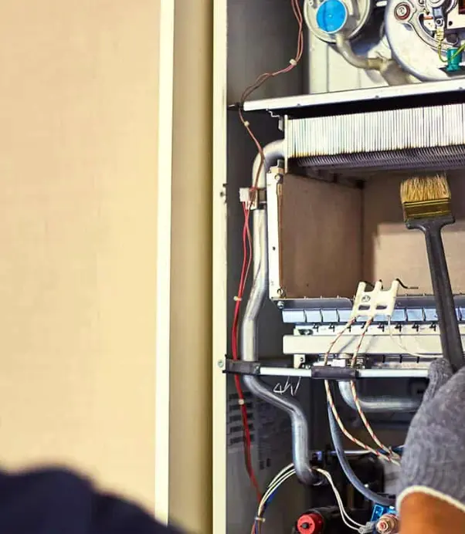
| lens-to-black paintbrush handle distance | 131 cm |
